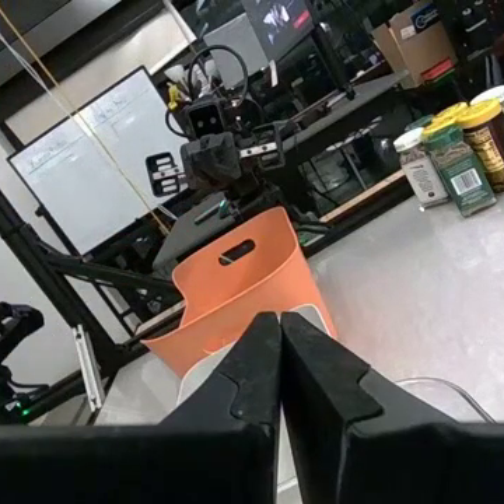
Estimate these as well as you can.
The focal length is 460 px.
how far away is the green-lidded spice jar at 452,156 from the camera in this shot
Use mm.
556 millimetres
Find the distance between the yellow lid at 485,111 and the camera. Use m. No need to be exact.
0.54 metres
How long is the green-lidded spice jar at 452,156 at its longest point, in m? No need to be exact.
0.12 metres
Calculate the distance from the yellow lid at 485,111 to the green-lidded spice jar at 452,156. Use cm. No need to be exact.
6 centimetres
